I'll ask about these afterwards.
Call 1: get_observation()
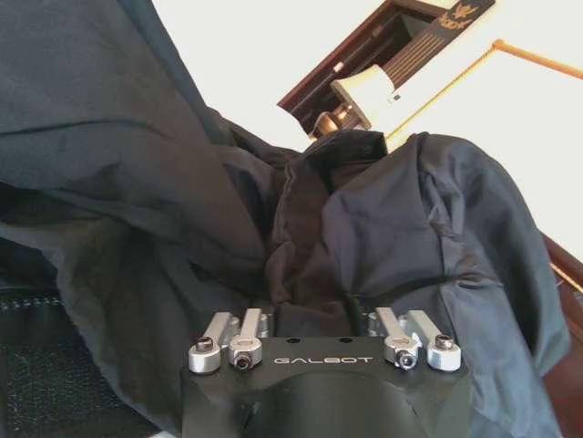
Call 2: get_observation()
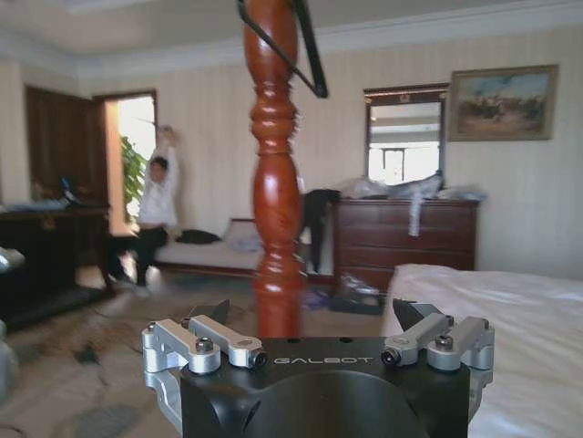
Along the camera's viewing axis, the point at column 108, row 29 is 3.45 m out.
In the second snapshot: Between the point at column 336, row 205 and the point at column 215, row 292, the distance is 1.37 m.
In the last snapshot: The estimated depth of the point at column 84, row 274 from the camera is 3.58 m.
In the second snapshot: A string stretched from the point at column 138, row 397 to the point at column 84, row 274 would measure 2.37 m.
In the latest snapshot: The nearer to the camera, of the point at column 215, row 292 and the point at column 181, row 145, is the point at column 215, row 292.
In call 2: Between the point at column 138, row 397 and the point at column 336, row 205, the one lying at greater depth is the point at column 336, row 205.
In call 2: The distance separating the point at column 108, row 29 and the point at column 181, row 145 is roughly 1.27 m.
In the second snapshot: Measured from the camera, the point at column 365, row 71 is 3.42 m away.
